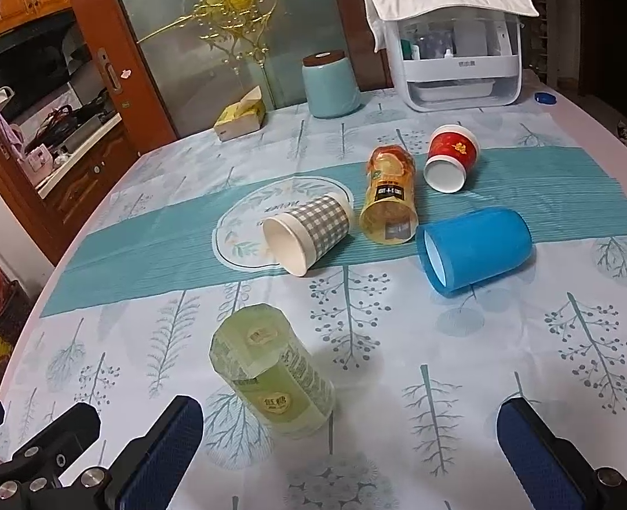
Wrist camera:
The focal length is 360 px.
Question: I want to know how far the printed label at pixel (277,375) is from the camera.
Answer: approx. 23.9 centimeters

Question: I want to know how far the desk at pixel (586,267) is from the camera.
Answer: approx. 35.1 centimeters

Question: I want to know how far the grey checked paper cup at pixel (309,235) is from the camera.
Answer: approx. 42.7 centimeters

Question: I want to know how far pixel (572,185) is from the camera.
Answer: approx. 46.7 centimeters

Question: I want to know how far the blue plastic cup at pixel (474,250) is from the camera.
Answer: approx. 34.5 centimeters

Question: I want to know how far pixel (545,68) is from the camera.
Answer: approx. 282.7 centimeters

